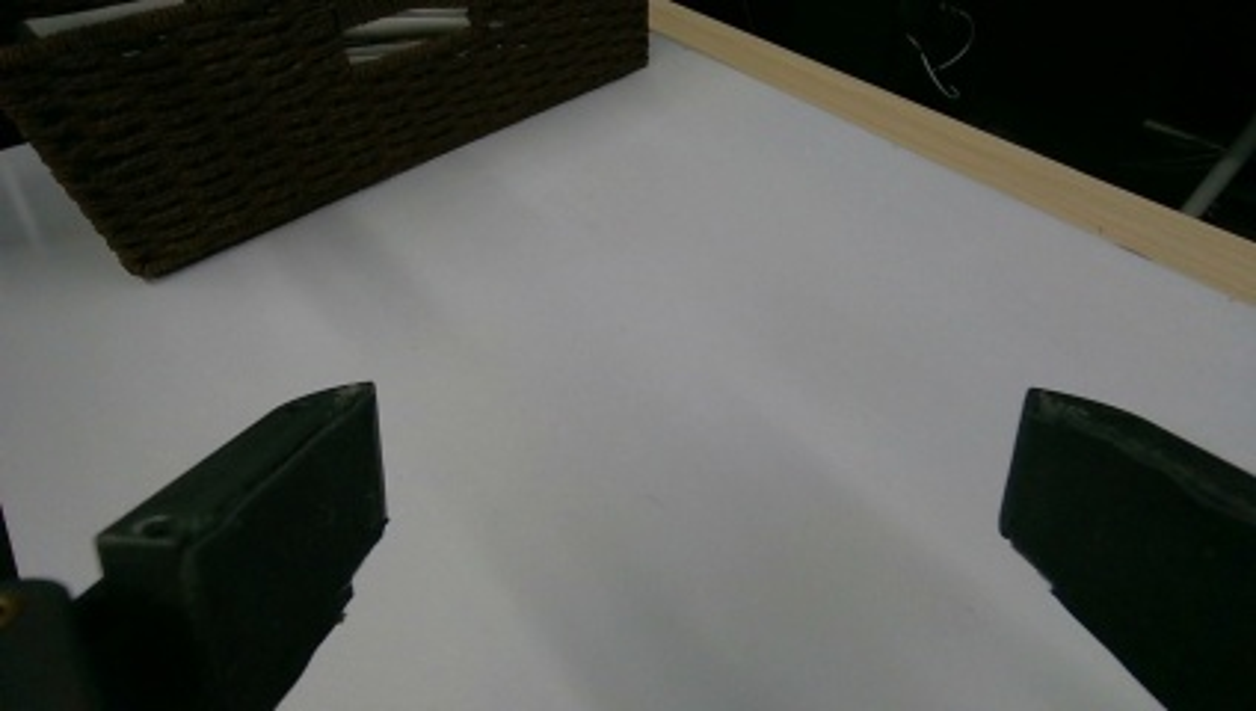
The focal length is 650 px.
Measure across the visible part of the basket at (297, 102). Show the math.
True size ≈ 37.5 cm
Opposite edges: (48, 168), (648, 29)
Apparent size = √((648 - 48)² + (168 - 29)²) = 616 px
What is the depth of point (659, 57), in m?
0.52
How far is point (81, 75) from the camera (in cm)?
28.7
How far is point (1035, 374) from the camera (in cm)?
29.8
